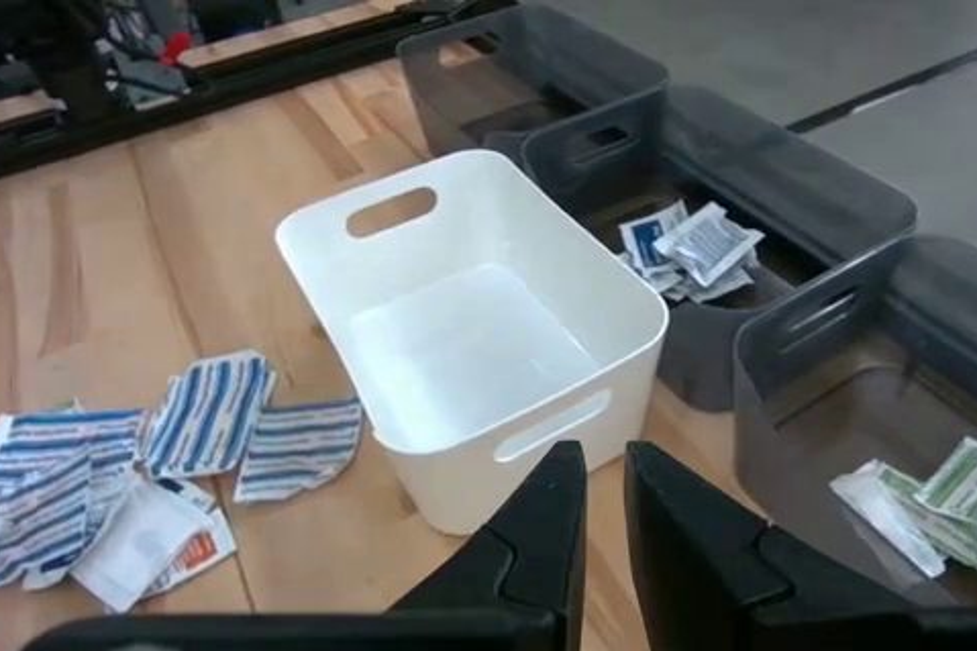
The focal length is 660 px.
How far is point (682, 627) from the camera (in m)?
0.08
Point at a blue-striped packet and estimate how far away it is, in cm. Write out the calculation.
Position in the image: (306, 435)
Edge pixels: (247, 456), (355, 445)
Apparent size = √((355 - 247)² + (456 - 445)²) = 109 px
Actual size ≈ 5.7 cm
Distance = focal length × actual size / apparent size = 660 × 5.7 / 109 = 34.5 cm
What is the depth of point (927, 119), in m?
2.26
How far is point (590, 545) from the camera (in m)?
0.30
